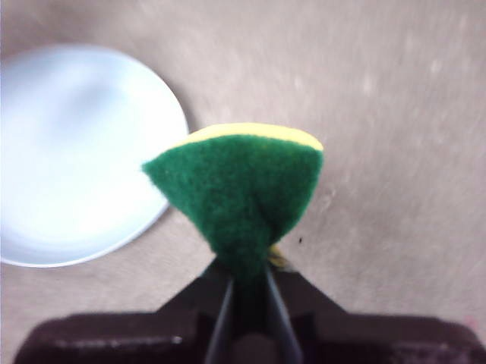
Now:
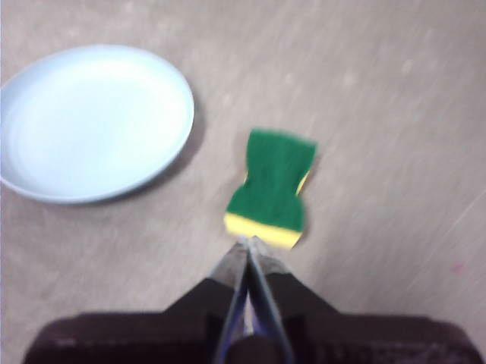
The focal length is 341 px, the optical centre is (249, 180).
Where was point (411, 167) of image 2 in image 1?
[433, 202]
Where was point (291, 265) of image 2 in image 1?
hidden
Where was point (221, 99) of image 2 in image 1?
[219, 112]
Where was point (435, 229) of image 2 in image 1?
[453, 280]
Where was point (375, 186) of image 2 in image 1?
[392, 227]
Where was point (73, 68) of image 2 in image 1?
[40, 74]
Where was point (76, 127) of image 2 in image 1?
[49, 154]
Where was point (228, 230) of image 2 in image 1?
hidden
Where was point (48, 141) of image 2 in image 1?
[18, 174]
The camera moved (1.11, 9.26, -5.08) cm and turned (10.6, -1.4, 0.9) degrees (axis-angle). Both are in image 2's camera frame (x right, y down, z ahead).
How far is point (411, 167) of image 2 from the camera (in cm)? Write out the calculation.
Same point in image 1: (433, 202)
Lens distortion: small
Without the rotation = (433, 202) rotated by (-10.6, 1.4, -0.9) degrees = (450, 264)
Disparity in y = 264 - 167 = 97 px
Pixels from centre = 264 - 180 = 84 px
Depth = (focal length × move down - pixels from centre × move ahead) / disparity = (341 × 9.26 - 84 × (-5.08)) / 97 = (3157.66 - (-426.72)) / 97 = 3584.38 / 97 = 37.0 cm
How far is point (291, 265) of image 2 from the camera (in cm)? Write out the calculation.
Same point in image 1: hidden, so can't triangulate
Depth by eye ≈ 30.2 cm
